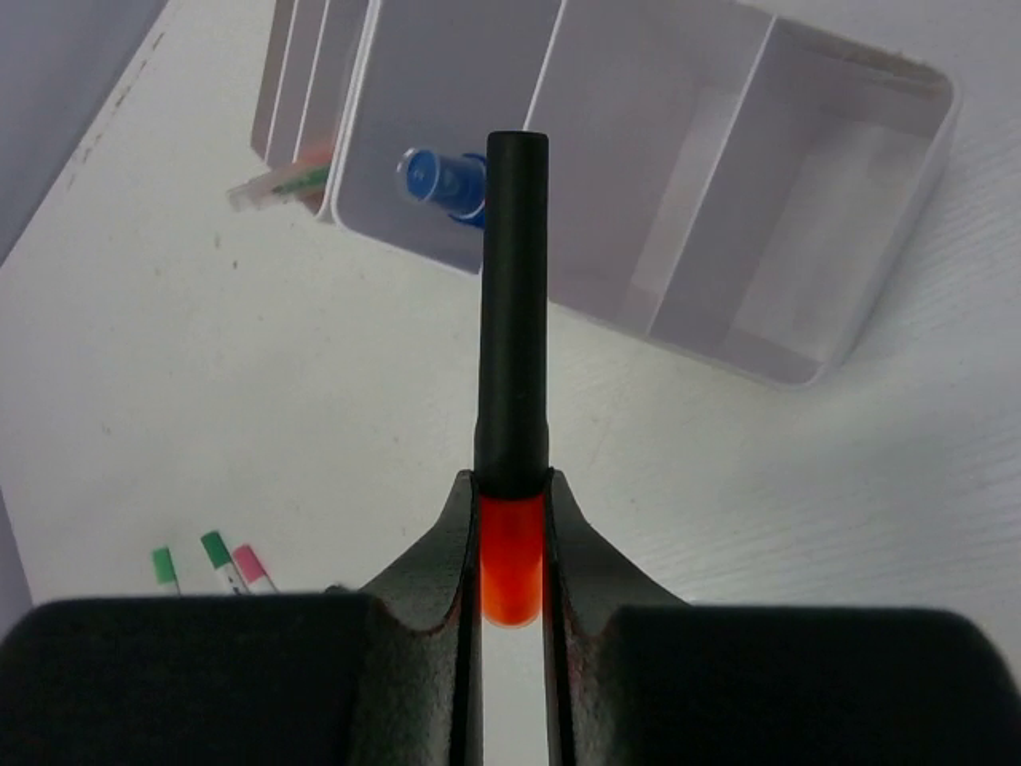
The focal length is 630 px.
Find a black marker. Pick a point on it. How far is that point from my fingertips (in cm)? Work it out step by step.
Where the fingertips would meet: at (517, 468), depth ≈ 14.9 cm
Black marker: at (514, 288), depth ≈ 12.1 cm
Forward = object depth - fingertip depth = 12.1 - 14.9 = -2.8 cm
Right of the fingertips ≈ 0.0 cm
Down from the fingertips ≈ -3.8 cm
Total distance = sqrt(forward^2 + right^2 + down^2) = sqrt((-2.8)^2 + 0.0^2 + (-3.8)^2) = 4.7 cm
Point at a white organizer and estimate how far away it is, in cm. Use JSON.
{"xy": [889, 241], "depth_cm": 21.4}
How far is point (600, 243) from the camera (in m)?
0.246
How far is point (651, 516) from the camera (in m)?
0.297
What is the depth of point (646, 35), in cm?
20.5
